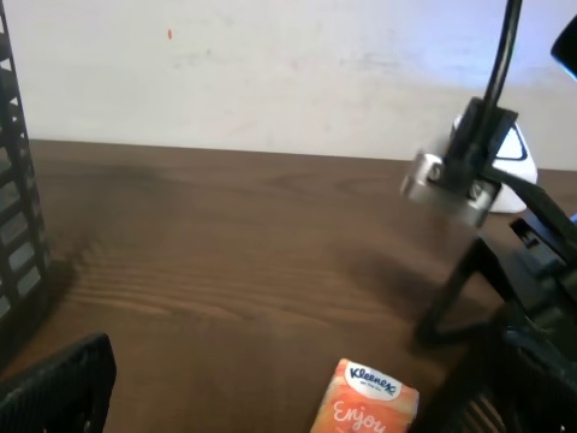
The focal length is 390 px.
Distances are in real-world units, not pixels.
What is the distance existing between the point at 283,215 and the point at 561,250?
312 mm

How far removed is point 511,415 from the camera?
0.277 ft

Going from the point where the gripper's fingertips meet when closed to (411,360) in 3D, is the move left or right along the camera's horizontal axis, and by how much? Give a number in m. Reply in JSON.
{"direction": "right", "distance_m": 0.091}

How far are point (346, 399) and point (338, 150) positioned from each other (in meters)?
0.415

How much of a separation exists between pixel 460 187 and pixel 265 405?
18.5 cm

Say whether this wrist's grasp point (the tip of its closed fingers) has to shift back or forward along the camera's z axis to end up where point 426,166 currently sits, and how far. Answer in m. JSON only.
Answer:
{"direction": "forward", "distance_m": 0.082}

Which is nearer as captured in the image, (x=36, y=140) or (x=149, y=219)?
(x=149, y=219)

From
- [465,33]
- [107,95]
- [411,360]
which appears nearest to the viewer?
[411,360]

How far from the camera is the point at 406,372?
28.0cm

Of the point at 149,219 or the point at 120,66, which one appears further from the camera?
the point at 120,66

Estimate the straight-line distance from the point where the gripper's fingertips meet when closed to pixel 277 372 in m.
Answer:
0.197

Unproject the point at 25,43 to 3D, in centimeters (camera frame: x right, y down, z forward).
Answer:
(-36.2, -23.8, 54.2)

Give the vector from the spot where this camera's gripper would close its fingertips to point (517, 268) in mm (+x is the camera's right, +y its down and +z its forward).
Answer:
(97, -11, 70)

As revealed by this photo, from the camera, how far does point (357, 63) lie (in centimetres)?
52.0

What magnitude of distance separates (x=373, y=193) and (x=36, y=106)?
510mm

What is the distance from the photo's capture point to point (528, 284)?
15.7cm

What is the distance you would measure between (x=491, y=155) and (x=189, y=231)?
12.43 inches

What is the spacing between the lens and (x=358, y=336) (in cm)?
30.6

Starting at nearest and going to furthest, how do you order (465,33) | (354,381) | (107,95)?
(354,381), (465,33), (107,95)

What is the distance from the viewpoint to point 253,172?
538 millimetres

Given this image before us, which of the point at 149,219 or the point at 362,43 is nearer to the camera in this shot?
the point at 149,219

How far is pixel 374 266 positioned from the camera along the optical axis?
1.241 feet

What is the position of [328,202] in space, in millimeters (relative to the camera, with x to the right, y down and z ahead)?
(49, -17, 477)

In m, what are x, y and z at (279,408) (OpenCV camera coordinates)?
(-0.006, 0.125, 0.254)

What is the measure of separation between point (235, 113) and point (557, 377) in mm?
544

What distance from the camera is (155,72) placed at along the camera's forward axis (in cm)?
54.8

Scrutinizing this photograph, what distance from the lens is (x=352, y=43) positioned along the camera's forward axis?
1.670 feet
